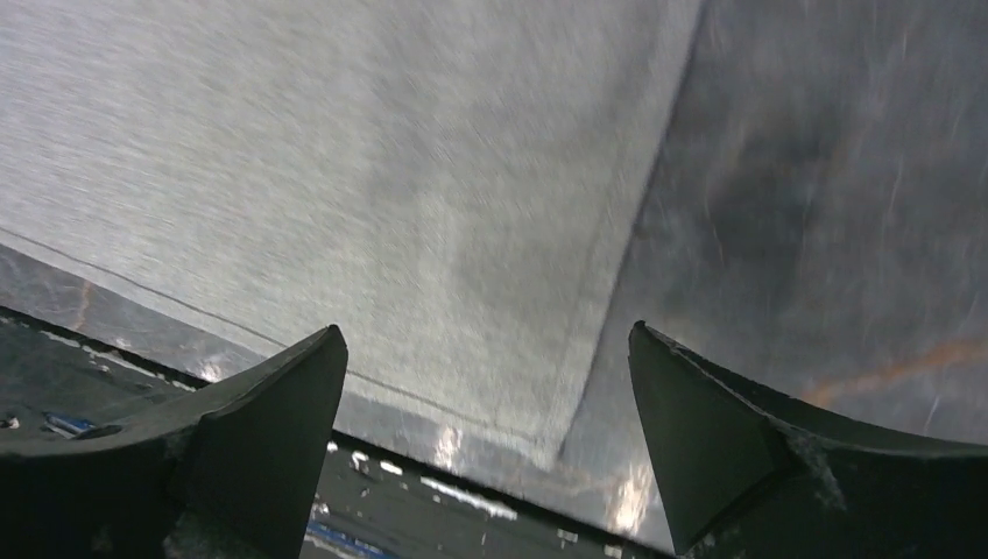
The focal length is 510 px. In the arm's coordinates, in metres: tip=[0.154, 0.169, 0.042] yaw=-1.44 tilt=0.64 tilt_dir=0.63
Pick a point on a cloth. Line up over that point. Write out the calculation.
Cloth: at (293, 165)
Spot straight below the gripper: (521, 295)
Gap right in the picture ~ -0.094 m
Gap up in the picture ~ 0.043 m
Picture right, in the arm's axes = (cos(yaw), sin(yaw)) = (cos(-1.44), sin(-1.44)) = (0.130, -0.991)
Picture up, in the arm's axes = (-sin(yaw), cos(yaw)) = (0.991, 0.130)
Move = gap right * picture right + gap up * picture up = -0.094 * (0.130, -0.991) + 0.043 * (0.991, 0.130) = (0.030, 0.099) m
Target = tip + move = (0.154, 0.169) + (0.030, 0.099) = (0.184, 0.268) m
Length of the move = sqrt(0.030**2 + 0.099**2) = 0.103 m
Lined up before moving (within 0.02 m)? 0.103 >= 0.02, so no
